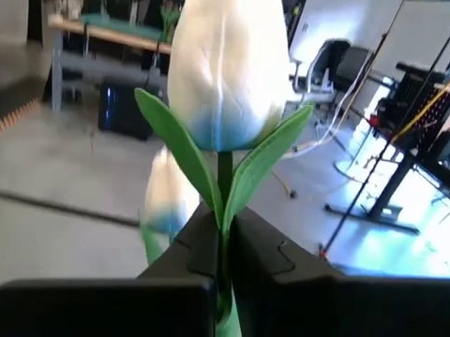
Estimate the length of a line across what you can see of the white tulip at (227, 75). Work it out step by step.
True size ~ 3.8 cm
Opposite edges: (169, 75), (288, 75)
Size in pixels = 288 - 169 = 119 px
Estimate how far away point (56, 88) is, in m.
2.80
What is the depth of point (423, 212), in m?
2.74
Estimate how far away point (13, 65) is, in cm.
364.8
